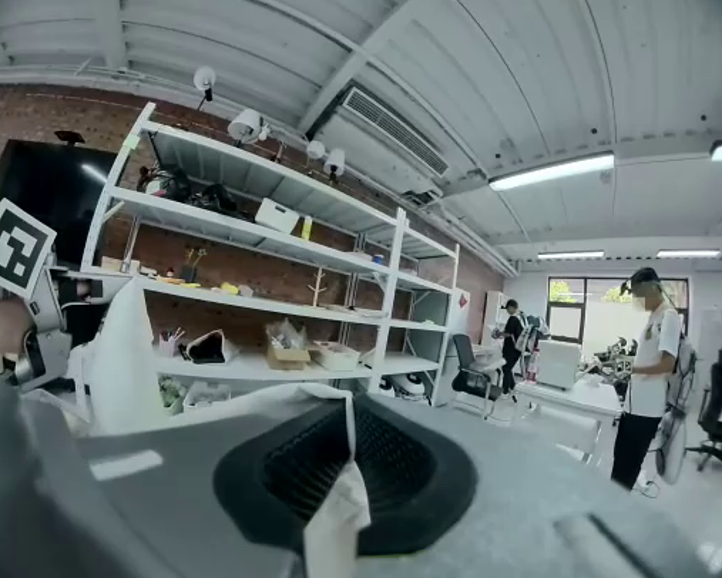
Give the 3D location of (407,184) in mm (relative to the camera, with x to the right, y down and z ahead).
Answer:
(528, -1167, 2235)

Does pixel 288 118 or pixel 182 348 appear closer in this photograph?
pixel 182 348

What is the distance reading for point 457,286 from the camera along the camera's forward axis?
3564 millimetres

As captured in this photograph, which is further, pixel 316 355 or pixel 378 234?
pixel 378 234

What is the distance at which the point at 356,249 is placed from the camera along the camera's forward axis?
221.7 cm

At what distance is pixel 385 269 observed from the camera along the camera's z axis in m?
1.676

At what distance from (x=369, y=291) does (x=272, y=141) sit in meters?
1.833

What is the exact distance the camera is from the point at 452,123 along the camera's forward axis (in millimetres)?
1592

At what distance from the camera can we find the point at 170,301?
129.5cm

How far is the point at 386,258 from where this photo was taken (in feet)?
8.217

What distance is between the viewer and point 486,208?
9.366 ft

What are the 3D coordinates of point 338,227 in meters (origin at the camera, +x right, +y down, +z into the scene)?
(-0.226, -0.620, 2.090)

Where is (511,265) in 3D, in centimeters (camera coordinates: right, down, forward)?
(373.0, -57.8, 469.4)

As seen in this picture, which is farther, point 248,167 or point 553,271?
point 553,271

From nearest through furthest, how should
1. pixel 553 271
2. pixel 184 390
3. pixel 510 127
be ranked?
1. pixel 184 390
2. pixel 510 127
3. pixel 553 271

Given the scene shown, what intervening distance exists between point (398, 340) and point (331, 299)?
3.602ft

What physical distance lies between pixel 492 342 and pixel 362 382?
3.478m

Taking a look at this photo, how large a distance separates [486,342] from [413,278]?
340.6 cm

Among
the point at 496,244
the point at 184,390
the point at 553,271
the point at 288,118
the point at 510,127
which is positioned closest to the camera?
the point at 184,390

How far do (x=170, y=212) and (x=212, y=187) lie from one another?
0.317 metres

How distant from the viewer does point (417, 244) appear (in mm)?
2183

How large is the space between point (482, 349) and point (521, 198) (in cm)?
239.2

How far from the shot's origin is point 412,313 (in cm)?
270.7
